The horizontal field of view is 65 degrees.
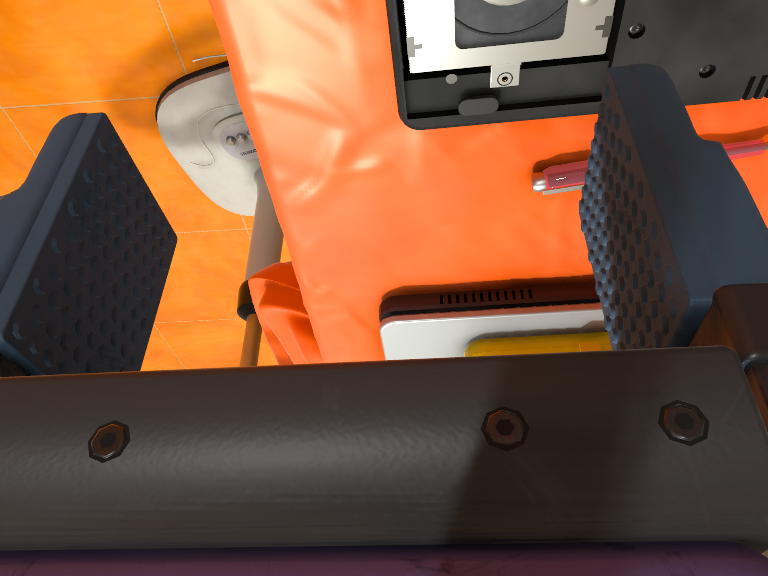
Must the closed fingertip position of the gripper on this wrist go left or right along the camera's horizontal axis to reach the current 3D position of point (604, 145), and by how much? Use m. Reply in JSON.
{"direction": "right", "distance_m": 0.046}

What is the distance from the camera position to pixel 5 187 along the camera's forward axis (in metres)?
1.343

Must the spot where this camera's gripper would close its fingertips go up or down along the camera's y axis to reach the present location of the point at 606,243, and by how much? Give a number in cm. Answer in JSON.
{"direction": "down", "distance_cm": 1.8}

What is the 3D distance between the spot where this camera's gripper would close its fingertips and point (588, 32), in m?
0.136

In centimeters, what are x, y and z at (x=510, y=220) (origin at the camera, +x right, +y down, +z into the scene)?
(7.0, -3.7, 33.6)

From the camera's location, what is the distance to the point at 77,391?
0.235 ft

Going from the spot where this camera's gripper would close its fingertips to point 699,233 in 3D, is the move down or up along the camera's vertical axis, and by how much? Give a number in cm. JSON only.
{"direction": "down", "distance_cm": 1.9}

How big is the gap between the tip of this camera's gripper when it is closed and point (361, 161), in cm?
17.7

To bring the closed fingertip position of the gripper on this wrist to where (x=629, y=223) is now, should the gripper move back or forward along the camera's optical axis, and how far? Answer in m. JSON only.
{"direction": "back", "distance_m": 0.028}

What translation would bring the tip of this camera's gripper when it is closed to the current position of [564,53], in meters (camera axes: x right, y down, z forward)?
(0.072, -0.061, 0.096)

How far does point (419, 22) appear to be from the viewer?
0.215 meters

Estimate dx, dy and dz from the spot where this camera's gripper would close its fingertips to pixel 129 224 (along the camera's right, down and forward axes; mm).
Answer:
(-47, 13, -4)

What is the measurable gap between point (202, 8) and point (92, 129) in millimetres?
1031

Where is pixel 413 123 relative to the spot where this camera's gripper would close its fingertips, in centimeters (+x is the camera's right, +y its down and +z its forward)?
(1.7, -4.1, 12.0)

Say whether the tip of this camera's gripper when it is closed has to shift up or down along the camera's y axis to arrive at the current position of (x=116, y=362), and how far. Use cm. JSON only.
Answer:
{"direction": "down", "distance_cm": 4.0}

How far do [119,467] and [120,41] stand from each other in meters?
1.176

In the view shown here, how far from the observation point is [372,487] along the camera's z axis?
0.061m

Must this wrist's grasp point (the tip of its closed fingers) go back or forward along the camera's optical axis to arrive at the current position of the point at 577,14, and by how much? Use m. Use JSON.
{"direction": "forward", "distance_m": 0.084}

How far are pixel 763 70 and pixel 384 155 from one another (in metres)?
0.160

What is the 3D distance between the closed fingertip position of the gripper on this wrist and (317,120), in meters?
0.163
